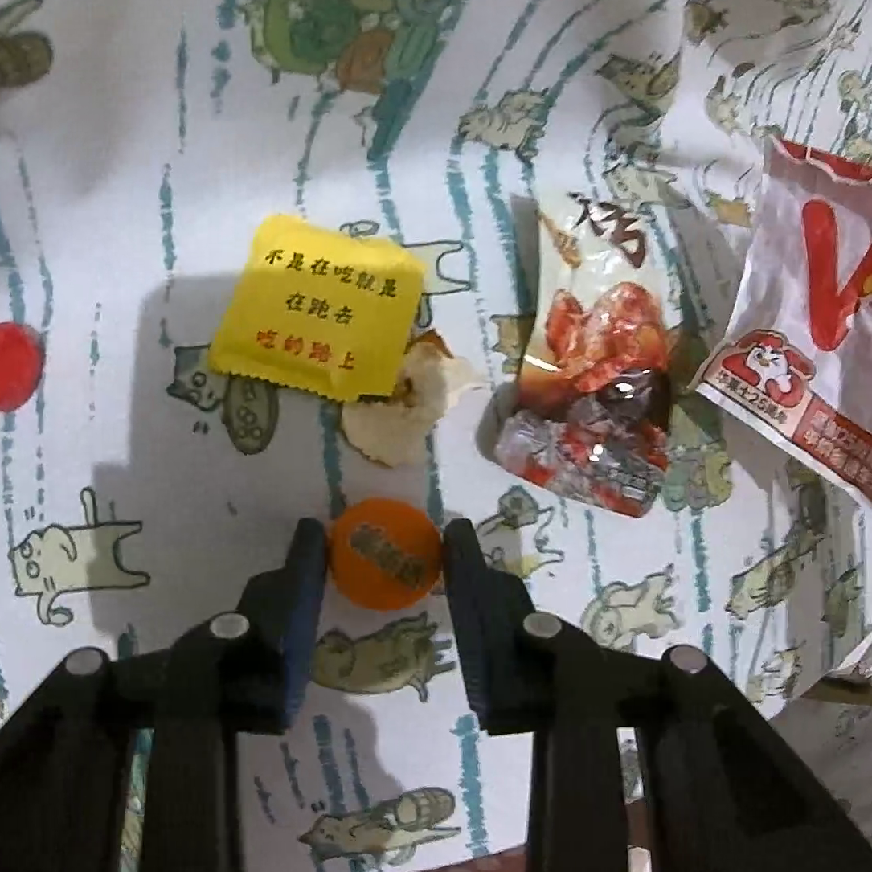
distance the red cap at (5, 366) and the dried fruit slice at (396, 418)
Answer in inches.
roughly 5.3 inches
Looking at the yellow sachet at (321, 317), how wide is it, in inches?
roughly 2.2 inches
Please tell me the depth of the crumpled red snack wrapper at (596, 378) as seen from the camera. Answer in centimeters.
roughly 15.6 centimeters
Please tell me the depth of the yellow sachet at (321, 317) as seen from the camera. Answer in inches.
roughly 5.8 inches
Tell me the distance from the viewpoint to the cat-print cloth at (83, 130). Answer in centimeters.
roughly 10.3 centimeters
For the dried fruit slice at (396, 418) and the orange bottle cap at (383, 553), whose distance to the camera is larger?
the dried fruit slice
